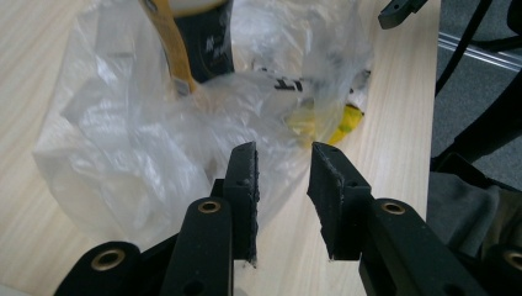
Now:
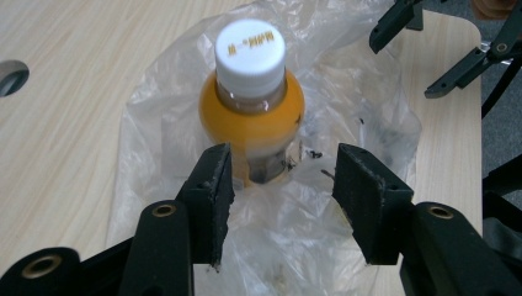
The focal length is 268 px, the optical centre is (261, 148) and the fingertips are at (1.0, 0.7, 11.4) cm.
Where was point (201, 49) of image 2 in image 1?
out of view
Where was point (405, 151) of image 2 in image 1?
[354, 64]
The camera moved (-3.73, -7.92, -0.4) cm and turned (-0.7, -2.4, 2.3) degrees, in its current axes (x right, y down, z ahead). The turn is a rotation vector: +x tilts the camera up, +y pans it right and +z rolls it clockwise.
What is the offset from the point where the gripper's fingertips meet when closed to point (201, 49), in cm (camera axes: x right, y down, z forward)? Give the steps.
Match in image 1: out of view, so can't triangulate
Depth by eye ≈ 25.2 cm
Right of the camera = (x − centre x) × depth / focal length = (201 − 261) × 25.2 / 268 = -5.6 cm
Down from the camera = (y − centre y) × depth / focal length = (49 − 148) × 25.2 / 268 = -9.3 cm
From the fingertips = (right, down, depth) − fingertips = (-5.6, -9.3, 25.2) − (1.0, 0.7, 11.4) = (-6.6, -10.0, 13.8) cm
Is that point where the fingertips would close? no
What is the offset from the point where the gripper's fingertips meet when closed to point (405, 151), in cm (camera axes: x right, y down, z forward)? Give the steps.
Match in image 1: (354, 64)
Lens distortion: small
With the camera's turn undone = (354, 64) rotated by (0.7, 2.4, -2.3) degrees = (364, 55)
Disparity in y = 55 − 151 = -96 px
Pixels from centre = 55 − 148 = -93 px
Depth = (focal length × move down − pixels from centre × move ahead) / disparity = (268 × (-7.92) − (-93) × (-0.4)) / (-96) = (-2122.56 − 37.2) / (-96) = -2159.76 / (-96) = 22.5 cm
Right of the camera = (x − centre x) × depth / focal length = (405 − 261) × 22.5 / 268 = 12.1 cm
Down from the camera = (y − centre y) × depth / focal length = (151 − 148) × 22.5 / 268 = 0.3 cm
From the fingertips = (right, down, depth) − fingertips = (12.1, 0.3, 22.5) − (1.0, 0.7, 11.4) = (11.1, -0.4, 11.1) cm
Is that point where the fingertips would close? no
